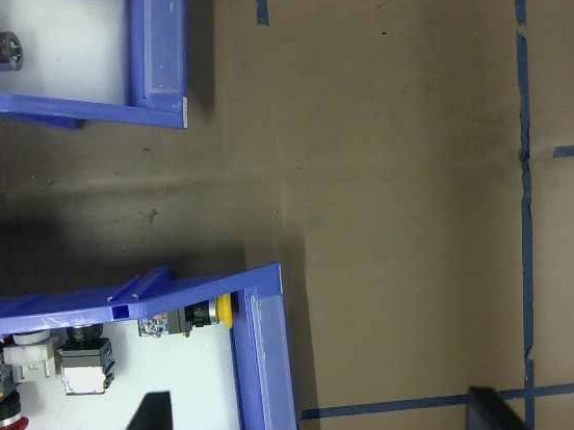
depth from camera for point (440,415)
(in m) Return JSON.
=> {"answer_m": 0.476}
Along the optical axis, what's the offset from point (19,101) to point (222,373) in m? Return JSON.
=> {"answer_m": 0.135}
Checking: how far is point (222,104) from my camera right now in m? Return JSON.
=> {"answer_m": 0.438}
how far between point (440,415) and point (427,402)
(in m) Return JSON.
=> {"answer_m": 0.020}
Compute the depth of point (365,267) in camera coordinates. (in m) Return JSON.
=> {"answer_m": 0.458}
Now find how far point (241,145) is from point (222,373). (in m) Return JSON.
=> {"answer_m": 0.210}
Given 0.2 metres, is point (241,145) nearer the camera than that? Return JSON.
=> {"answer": false}
